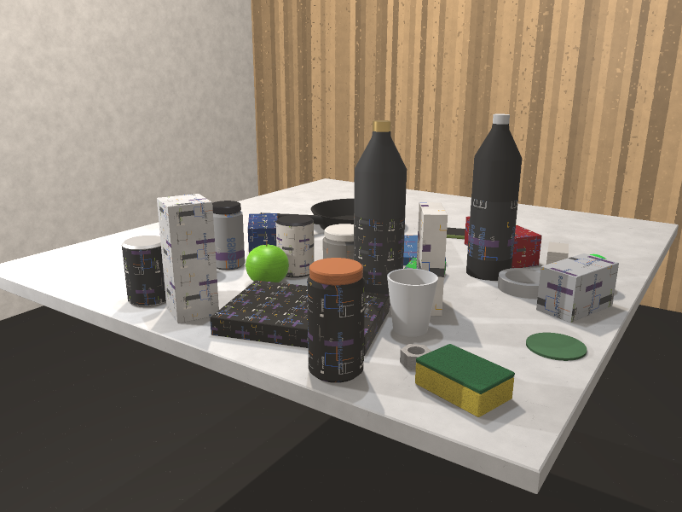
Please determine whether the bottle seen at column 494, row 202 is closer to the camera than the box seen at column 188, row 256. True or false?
false
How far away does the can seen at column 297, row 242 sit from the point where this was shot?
116.3 centimeters
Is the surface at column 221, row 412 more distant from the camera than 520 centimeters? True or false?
false
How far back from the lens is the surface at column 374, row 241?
101.4 centimeters
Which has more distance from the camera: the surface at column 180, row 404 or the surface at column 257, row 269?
the surface at column 180, row 404
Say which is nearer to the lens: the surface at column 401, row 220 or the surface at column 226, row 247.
the surface at column 401, row 220
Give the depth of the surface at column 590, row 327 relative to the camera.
97.2 centimeters
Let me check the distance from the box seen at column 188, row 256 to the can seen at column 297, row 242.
25.9 centimeters
